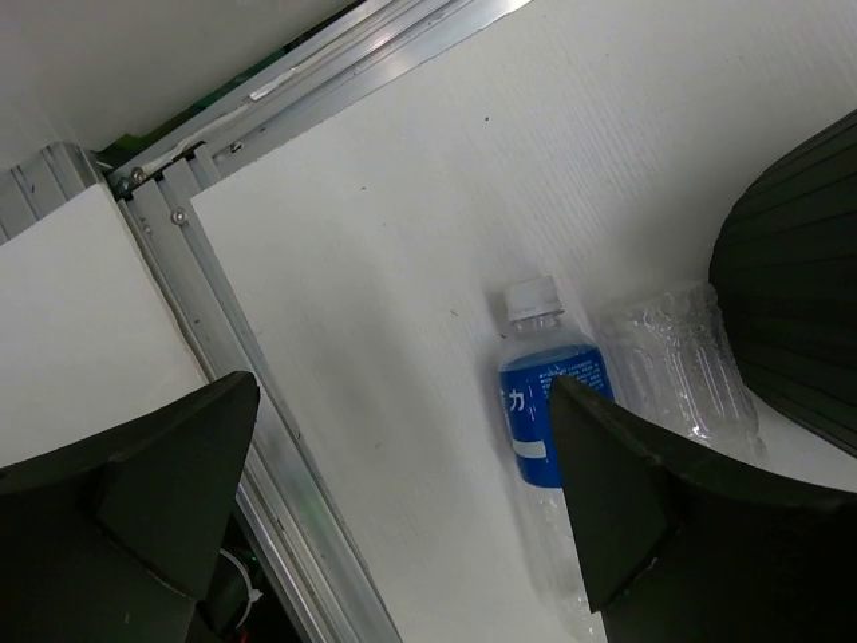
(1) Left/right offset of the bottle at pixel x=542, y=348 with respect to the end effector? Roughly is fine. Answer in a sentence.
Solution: Measured sideways from the fingers, the position of the bottle at pixel x=542, y=348 is 8 centimeters right.
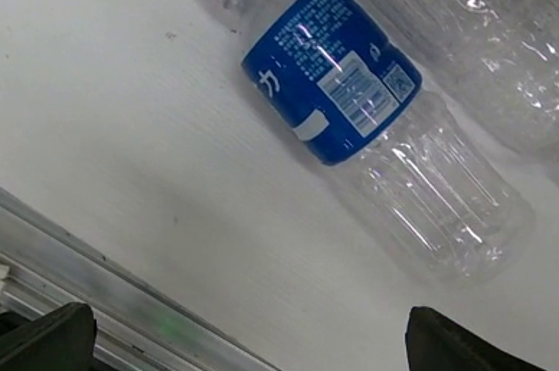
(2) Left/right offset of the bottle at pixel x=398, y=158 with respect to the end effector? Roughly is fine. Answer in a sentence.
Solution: Measured sideways from the fingers, the position of the bottle at pixel x=398, y=158 is 7 centimeters right.
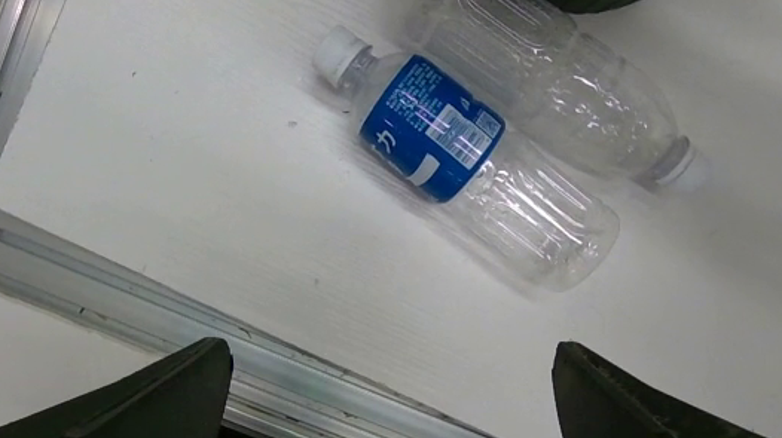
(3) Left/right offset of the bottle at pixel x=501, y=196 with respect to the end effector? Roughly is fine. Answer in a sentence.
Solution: Measured sideways from the fingers, the position of the bottle at pixel x=501, y=196 is 6 centimeters right.
